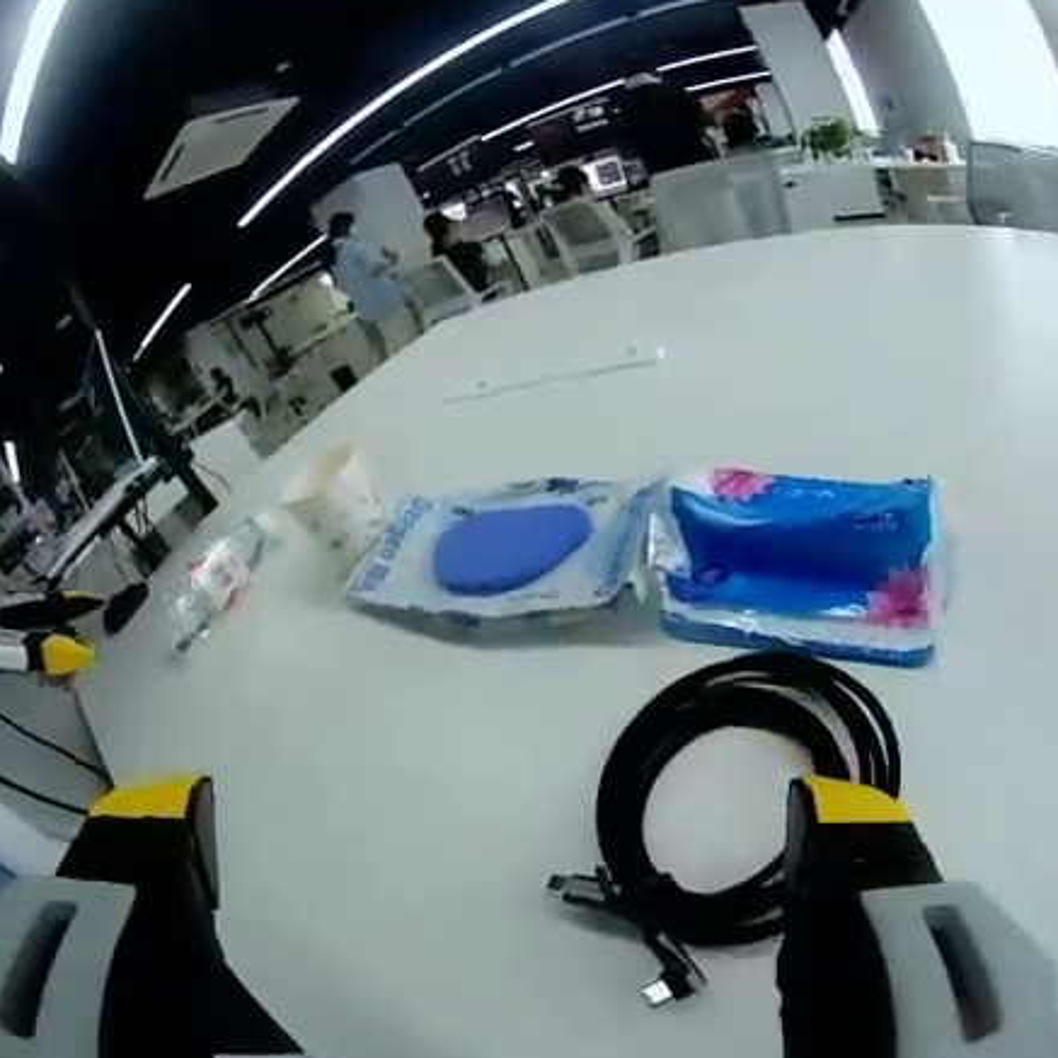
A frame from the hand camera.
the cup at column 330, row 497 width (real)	6 centimeters
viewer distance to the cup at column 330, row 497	34 centimeters
